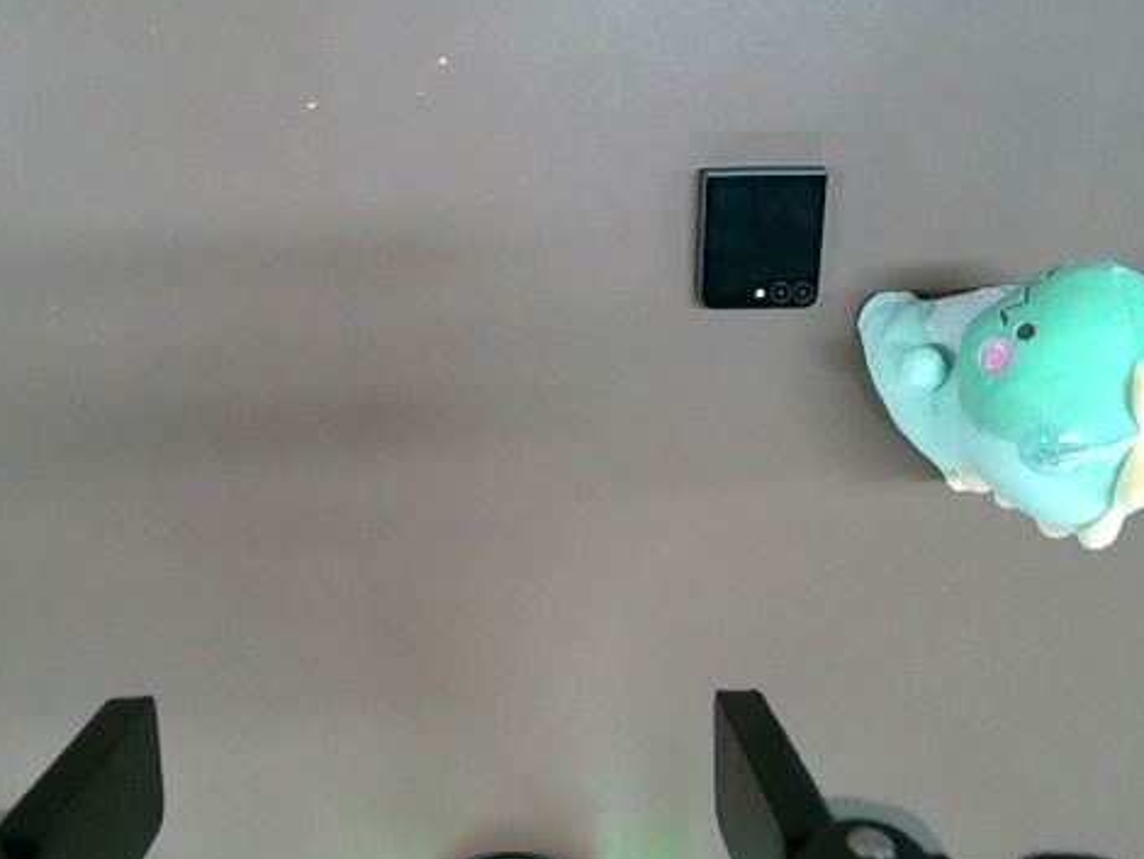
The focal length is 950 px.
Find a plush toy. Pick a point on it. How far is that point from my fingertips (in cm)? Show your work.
Where the fingertips would meet: at (438, 711), depth ≈ 16.4 cm
Plush toy: at (1040, 395), depth ≈ 42.4 cm
Ahead = object depth - fingertip depth = 42.4 - 16.4 = 26.0 cm
Right of the fingertips ≈ 25.6 cm
Down from the fingertips ≈ -4.8 cm
Total distance = sqrt(ahead^2 + right^2 + down^2) = sqrt(26.0^2 + 25.6^2 + (-4.8)^2) = 36.8 cm
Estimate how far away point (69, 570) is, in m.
0.64
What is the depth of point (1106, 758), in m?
0.67
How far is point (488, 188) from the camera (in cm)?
56.2
